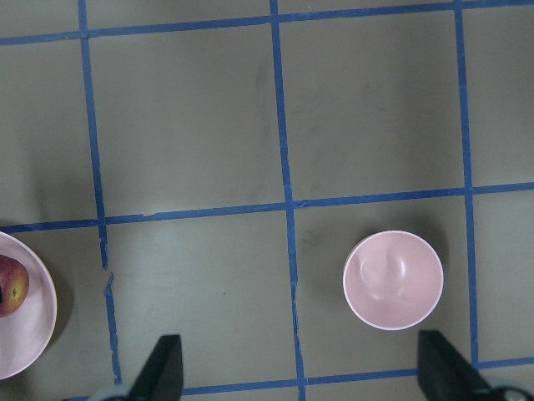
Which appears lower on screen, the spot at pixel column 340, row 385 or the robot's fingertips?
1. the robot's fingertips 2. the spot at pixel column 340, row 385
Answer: 2.
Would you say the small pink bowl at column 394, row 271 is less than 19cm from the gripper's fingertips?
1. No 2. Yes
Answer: 1.
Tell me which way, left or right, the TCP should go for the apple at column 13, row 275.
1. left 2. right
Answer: 1.
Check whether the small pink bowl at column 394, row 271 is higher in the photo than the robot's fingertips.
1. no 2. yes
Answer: 2.
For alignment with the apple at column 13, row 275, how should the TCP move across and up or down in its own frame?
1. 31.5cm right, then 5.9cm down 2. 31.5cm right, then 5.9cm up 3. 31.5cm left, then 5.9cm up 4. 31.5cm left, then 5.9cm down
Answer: 4.
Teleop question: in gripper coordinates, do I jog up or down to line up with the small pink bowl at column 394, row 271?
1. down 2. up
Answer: 1.
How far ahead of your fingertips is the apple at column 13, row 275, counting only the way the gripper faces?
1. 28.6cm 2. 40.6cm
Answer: 1.
